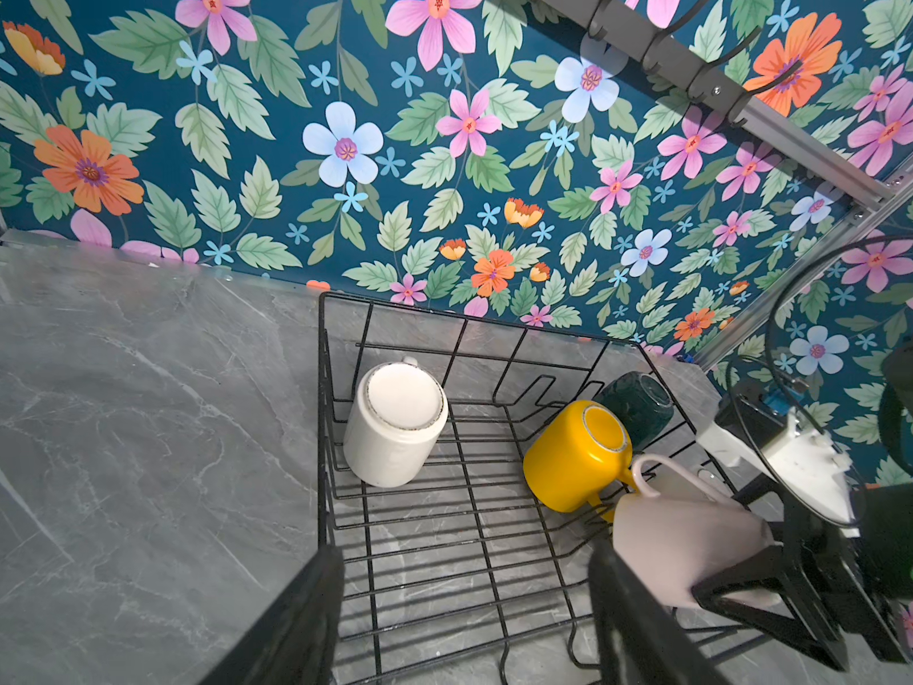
If the end effector travels 300 millimeters straight along where it's pointed, does it stop short of the upside-down cream mug at pixel [398, 427]? True or false? False
Checking alignment with the upside-down cream mug at pixel [398, 427]: does the arm go left or right? Left
